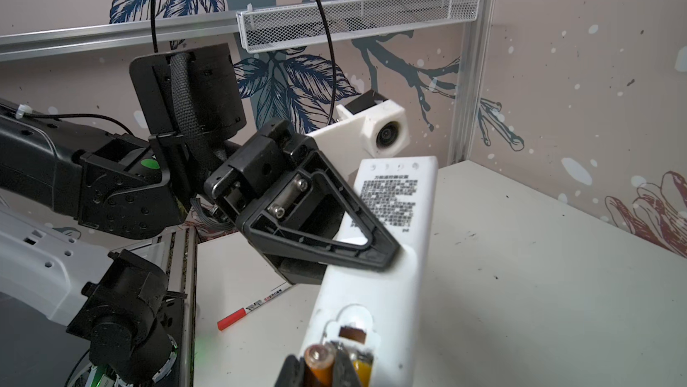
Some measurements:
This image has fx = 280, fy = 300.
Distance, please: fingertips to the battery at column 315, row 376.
0.7 cm
